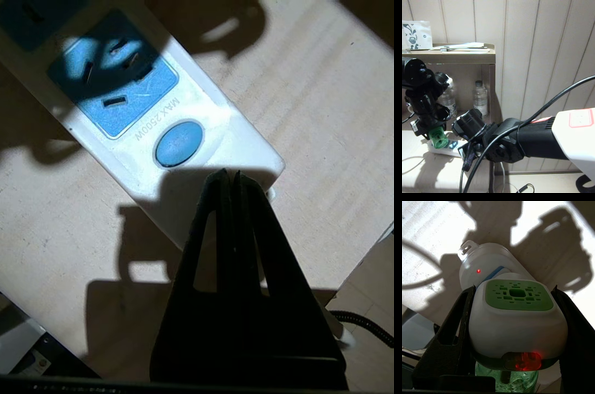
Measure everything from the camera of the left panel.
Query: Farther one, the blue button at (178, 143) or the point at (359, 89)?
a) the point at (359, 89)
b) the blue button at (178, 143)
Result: a)
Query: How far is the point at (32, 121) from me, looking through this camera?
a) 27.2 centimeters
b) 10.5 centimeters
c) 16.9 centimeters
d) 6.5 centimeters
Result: c)
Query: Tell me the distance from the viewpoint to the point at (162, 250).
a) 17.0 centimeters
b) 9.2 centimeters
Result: a)
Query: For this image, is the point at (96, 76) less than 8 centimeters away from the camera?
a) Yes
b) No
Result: b)
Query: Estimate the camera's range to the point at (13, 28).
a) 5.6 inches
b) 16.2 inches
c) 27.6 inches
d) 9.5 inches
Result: a)
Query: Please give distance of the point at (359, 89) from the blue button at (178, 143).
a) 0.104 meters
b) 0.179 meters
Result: a)
